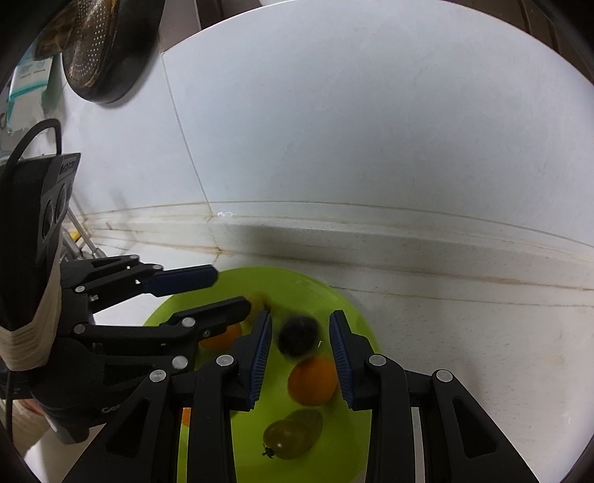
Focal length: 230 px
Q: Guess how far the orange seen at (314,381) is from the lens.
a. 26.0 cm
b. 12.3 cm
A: b.
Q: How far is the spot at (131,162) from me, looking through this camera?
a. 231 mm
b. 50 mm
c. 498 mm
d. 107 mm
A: a.
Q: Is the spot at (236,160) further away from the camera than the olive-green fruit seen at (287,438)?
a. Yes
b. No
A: a.
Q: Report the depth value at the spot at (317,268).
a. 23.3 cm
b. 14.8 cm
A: a.
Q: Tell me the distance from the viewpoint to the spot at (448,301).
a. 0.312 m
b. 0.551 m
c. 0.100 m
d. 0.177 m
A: d.
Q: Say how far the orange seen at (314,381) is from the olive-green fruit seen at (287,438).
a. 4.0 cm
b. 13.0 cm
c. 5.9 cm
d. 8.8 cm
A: a.
